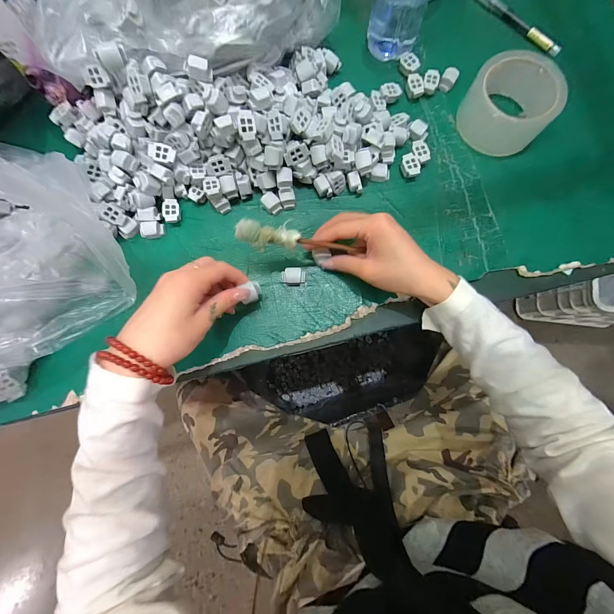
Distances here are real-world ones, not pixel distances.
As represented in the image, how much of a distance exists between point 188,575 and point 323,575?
968mm

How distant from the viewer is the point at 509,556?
260mm

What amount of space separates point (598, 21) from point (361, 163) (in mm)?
367

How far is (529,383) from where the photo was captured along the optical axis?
0.27 m

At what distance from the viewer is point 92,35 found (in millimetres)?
276

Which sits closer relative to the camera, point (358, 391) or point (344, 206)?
point (344, 206)

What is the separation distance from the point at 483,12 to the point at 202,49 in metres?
0.38

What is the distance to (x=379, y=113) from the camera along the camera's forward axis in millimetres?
347

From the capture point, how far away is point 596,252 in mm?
344

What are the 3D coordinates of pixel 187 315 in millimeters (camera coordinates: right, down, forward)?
(-97, 7, 236)

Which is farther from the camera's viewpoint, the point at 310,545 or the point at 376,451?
the point at 376,451

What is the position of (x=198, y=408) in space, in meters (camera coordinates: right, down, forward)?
(-0.207, 0.194, 0.557)

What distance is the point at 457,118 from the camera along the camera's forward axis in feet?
1.19

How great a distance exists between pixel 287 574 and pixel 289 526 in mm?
53

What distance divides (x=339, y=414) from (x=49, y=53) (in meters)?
0.93

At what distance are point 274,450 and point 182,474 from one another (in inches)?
30.65

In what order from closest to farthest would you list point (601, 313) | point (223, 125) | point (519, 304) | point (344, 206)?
1. point (223, 125)
2. point (344, 206)
3. point (601, 313)
4. point (519, 304)

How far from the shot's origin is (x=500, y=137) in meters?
0.34

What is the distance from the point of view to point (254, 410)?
0.54 meters

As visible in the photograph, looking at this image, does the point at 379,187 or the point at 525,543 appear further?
the point at 379,187

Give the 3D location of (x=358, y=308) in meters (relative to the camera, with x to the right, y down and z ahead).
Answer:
(0.058, 0.002, 0.331)

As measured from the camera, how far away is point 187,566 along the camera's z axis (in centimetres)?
100.9

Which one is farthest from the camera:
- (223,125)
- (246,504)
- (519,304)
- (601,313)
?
(519,304)
